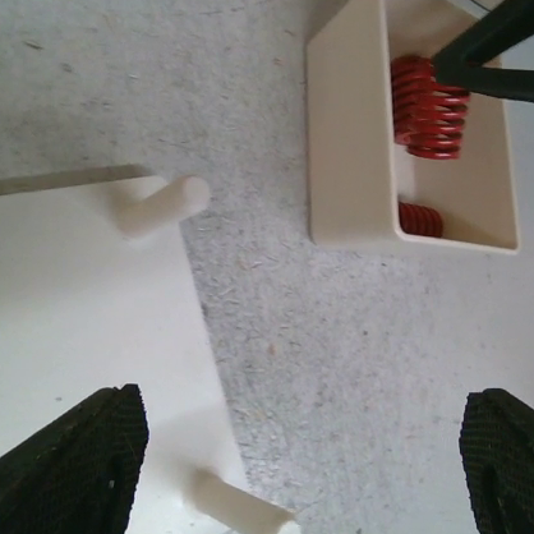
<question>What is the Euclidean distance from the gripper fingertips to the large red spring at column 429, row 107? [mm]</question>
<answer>266 millimetres</answer>
